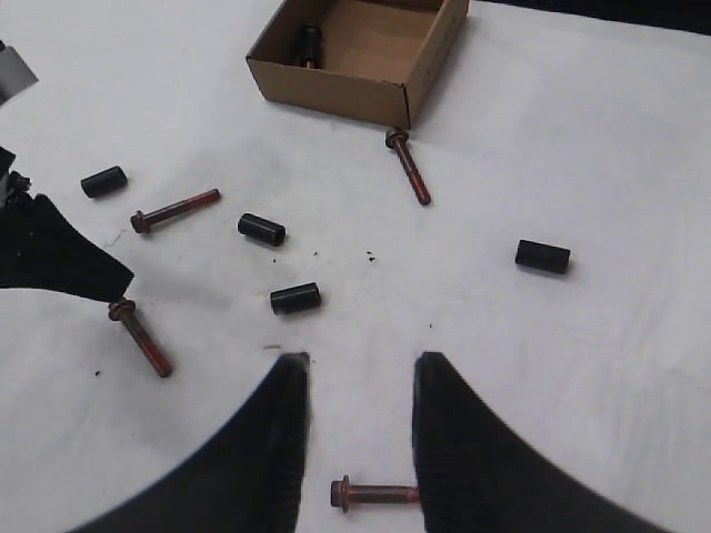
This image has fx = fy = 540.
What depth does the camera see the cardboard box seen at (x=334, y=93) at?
0.469m
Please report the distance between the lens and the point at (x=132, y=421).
0.383m
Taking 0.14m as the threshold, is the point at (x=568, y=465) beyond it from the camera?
Yes
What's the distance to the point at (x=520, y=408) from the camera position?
0.346m
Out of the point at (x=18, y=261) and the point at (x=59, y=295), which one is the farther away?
The point at (x=59, y=295)
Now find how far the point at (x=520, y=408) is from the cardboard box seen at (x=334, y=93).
0.290m
